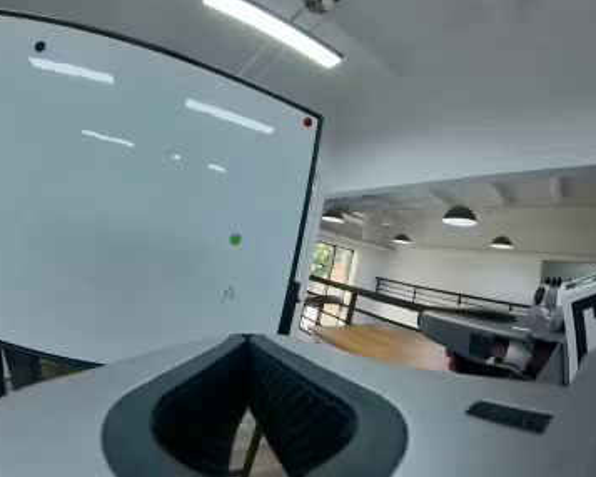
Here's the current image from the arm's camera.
**Quick one: depth of the green magnet in inches? Just the number. Don't guess: give none if it isn't shown.**
26.6

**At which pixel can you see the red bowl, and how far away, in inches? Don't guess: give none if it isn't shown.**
none

**What is the depth value of point (428, 19) in inches? Just the number.**
78.0

